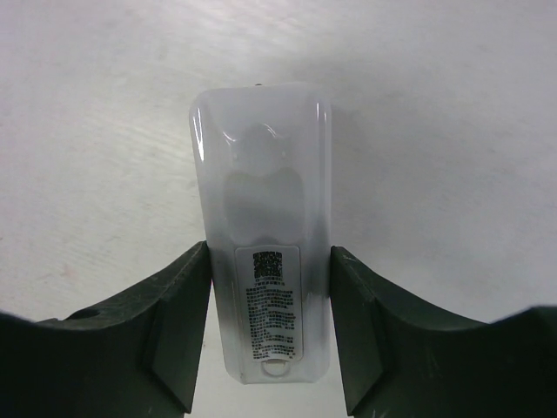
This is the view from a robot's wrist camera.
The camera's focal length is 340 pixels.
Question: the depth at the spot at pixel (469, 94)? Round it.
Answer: 17 cm

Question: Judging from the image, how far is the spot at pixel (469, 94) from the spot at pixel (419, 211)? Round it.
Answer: 7 cm

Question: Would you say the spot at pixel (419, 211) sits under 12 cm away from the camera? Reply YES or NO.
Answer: NO

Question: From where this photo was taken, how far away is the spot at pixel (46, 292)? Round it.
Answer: 23 cm

